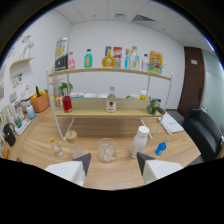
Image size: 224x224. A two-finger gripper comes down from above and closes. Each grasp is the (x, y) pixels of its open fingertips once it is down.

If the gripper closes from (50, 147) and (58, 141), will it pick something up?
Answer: Yes

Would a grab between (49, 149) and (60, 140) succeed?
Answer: Yes

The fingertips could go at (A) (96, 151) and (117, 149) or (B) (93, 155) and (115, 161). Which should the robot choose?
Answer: A

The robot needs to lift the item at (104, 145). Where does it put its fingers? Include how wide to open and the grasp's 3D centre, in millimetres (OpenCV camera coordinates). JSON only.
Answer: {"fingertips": [[95, 150], [118, 150]], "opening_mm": 90, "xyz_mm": [-19, 146, 314]}

